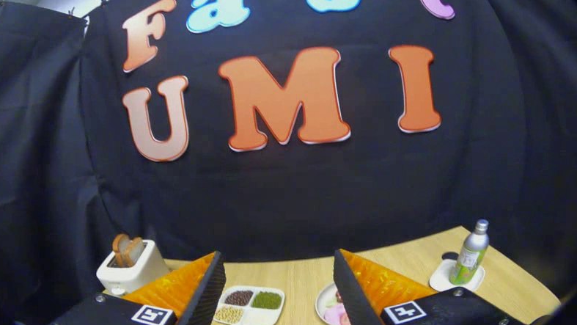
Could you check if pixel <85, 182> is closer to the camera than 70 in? yes
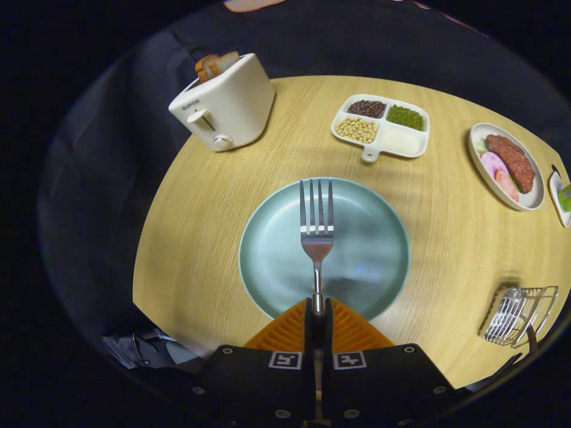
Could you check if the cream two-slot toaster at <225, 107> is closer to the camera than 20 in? yes
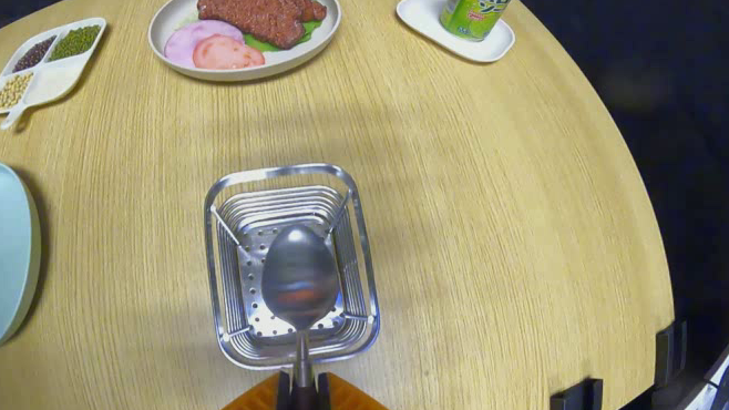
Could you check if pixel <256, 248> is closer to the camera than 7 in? no
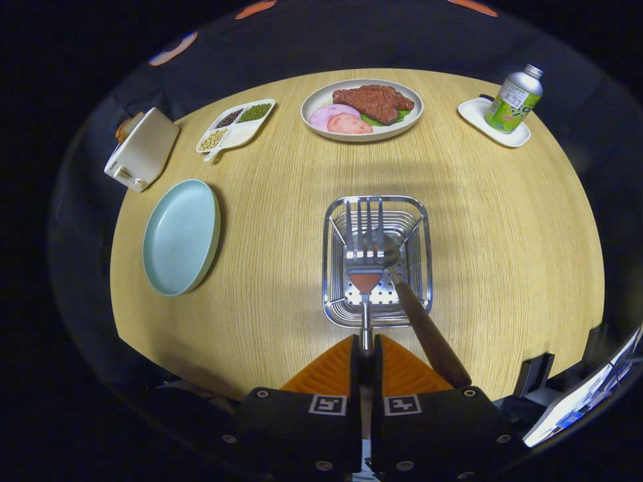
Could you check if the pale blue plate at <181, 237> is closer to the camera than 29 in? yes
